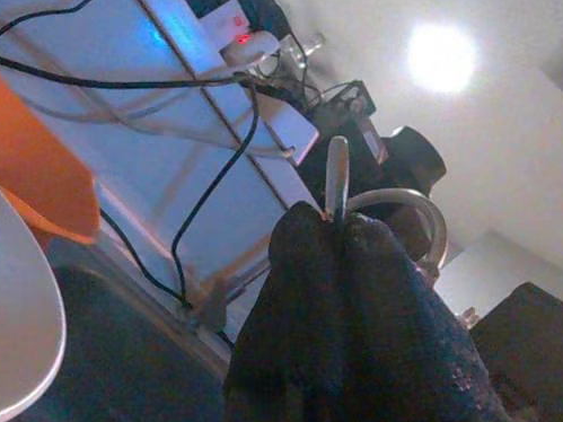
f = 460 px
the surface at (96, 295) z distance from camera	47.0 centimeters
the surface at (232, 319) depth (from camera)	69.4 centimeters
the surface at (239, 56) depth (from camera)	51.2 centimeters
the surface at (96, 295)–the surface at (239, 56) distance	30.0 centimeters
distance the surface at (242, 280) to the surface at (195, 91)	24.4 centimeters
